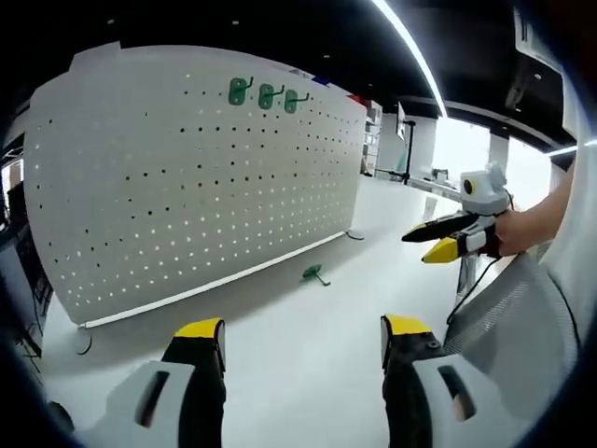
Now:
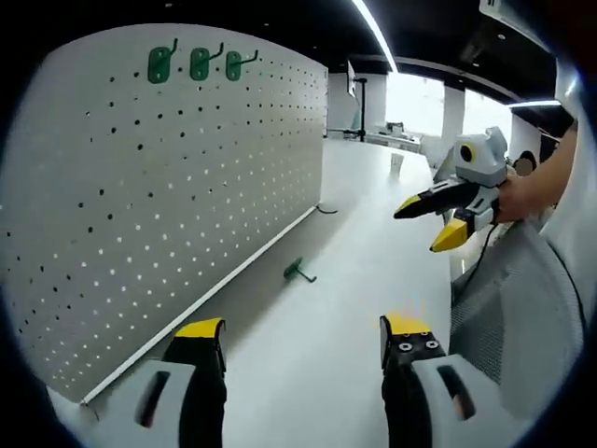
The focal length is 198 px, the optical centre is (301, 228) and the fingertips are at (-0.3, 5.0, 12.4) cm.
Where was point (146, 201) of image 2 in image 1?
[195, 189]
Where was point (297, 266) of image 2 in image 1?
[316, 271]
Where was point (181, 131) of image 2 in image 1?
[247, 144]
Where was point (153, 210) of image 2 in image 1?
[198, 198]
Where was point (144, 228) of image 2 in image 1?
[186, 209]
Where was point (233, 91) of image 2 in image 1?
[289, 121]
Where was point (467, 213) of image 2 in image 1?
[460, 234]
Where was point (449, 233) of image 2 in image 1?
[438, 247]
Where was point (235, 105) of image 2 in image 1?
[289, 133]
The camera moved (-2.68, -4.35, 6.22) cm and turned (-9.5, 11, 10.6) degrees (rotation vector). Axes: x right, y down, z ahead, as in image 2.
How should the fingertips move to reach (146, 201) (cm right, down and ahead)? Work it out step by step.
Same point in image 1: (195, 189)
Lens distortion: too large to triangulate
Depth by eye ≈ 15.6 cm
Right of the camera ≈ -15.8 cm
Down from the camera ≈ -2.8 cm
From the fingertips = (right, down, depth) - fingertips = (-15.8, -2.8, 15.6) - (-0.3, 5.0, 12.4) = (-15.5, -7.8, 3.2) cm
Between the fingers? no
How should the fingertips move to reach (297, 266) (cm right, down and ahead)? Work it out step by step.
Same point in image 1: (316, 271)
Lens distortion: small
Corrected for the turn = (316, 271) rotated by (9.5, -11, -10.6) degrees = (283, 238)
Parallax in y = 238 - 266 = -28 px
Pixels from centre = 238 - 228 = 10 px
Depth = (focal length * move down - pixels from centre * move ahead) / parallax = (198 * (-4.35) - 10 * 6.22) / (-28) = (-861.3 - 62.2) / (-28) = -923.5 / (-28) = 33.0 cm
Right of the camera = (x - centre x) * depth / focal length = (297 - 301) * 33.0 / 198 = -0.7 cm
Down from the camera = (y - centre y) * depth / focal length = (266 - 228) * 33.0 / 198 = 6.3 cm
From the fingertips = (right, down, depth) - fingertips = (-0.7, 6.3, 33.0) - (-0.3, 5.0, 12.4) = (-0.4, 1.3, 20.6) cm
Between the fingers? no
